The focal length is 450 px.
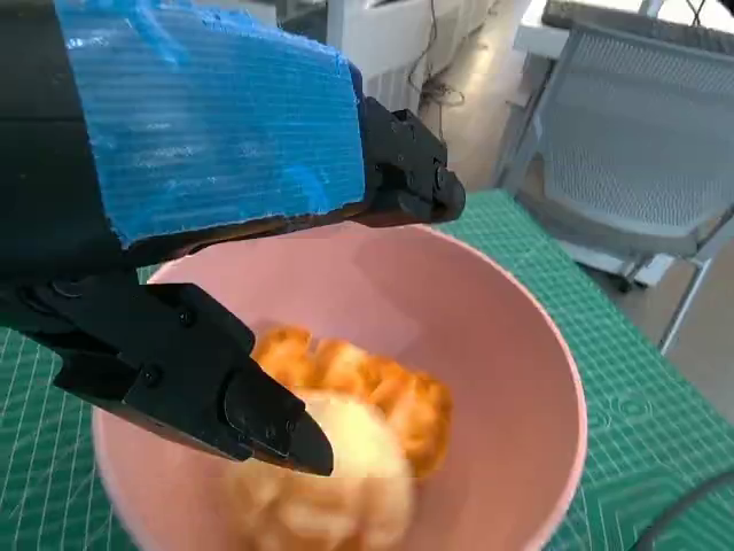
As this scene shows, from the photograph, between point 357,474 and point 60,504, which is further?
point 60,504

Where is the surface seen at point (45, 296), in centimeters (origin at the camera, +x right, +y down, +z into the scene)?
(-4.3, 0.2, 6.1)

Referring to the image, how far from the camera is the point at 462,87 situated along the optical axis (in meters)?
2.86

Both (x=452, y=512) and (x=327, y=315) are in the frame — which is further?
(x=327, y=315)

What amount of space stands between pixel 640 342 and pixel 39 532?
391 millimetres

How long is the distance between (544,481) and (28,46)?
0.19m

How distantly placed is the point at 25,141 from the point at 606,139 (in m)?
1.02

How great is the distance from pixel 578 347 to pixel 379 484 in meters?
0.22

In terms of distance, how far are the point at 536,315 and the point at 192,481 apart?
0.17 metres

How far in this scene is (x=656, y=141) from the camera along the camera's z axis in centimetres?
85.7

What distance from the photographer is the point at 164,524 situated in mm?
149

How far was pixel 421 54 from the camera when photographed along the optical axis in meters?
1.97

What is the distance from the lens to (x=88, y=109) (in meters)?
0.05

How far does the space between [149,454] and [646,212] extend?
103.3cm

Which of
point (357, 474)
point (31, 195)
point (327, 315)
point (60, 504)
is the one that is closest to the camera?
point (31, 195)

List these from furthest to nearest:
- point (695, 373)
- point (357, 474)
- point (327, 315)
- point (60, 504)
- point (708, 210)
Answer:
1. point (695, 373)
2. point (708, 210)
3. point (327, 315)
4. point (60, 504)
5. point (357, 474)

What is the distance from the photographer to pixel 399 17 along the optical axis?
5.453 ft

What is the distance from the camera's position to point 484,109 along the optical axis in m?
2.62

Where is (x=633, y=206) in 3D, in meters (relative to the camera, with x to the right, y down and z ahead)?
(0.561, -0.151, 0.934)

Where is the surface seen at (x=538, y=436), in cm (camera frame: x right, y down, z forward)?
(7.6, 7.0, 19.7)

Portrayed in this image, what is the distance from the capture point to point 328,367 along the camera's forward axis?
0.747 feet

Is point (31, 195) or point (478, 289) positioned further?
point (478, 289)

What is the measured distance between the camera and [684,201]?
893 mm
